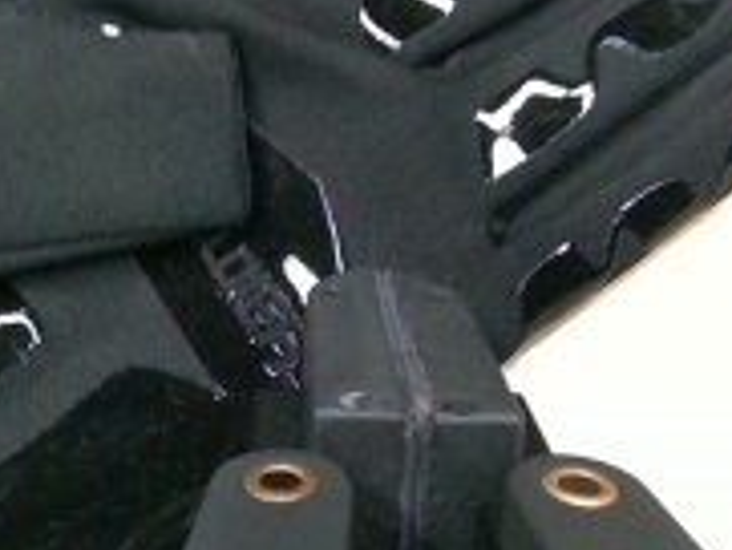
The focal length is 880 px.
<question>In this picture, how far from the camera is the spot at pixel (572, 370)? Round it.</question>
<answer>12cm from the camera.</answer>
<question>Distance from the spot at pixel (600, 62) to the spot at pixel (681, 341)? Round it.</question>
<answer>Somewhere around 4cm.</answer>
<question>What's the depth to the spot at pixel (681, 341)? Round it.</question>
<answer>It's 13cm away.</answer>
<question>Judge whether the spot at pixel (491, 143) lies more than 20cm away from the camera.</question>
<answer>No.</answer>
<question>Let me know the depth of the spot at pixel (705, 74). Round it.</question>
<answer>Maybe 14cm.</answer>
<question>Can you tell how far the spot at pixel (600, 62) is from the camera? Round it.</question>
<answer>I'd say 14cm.</answer>
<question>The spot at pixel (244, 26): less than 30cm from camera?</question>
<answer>Yes.</answer>
